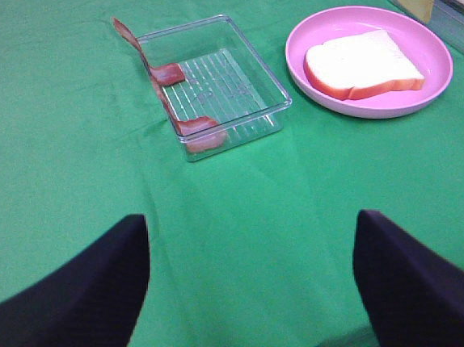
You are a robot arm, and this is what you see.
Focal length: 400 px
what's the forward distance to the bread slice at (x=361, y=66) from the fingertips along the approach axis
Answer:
about 0.402 m
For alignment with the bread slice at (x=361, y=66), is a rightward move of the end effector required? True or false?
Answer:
true
